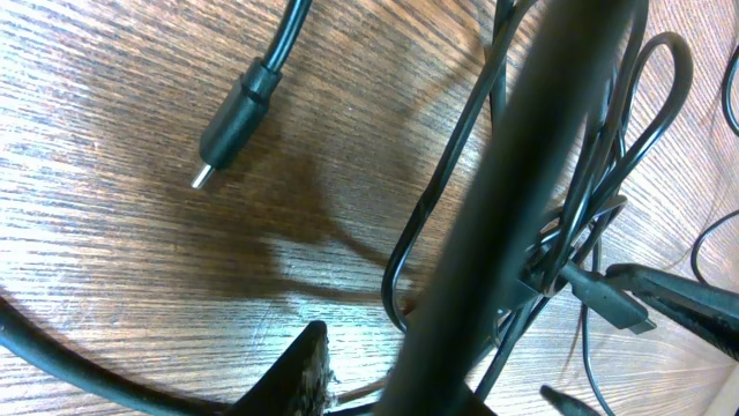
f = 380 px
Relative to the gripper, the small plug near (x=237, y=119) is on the left.
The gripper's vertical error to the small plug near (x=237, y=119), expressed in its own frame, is 0.056 m up.
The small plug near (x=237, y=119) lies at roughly 0.072 m from the camera.
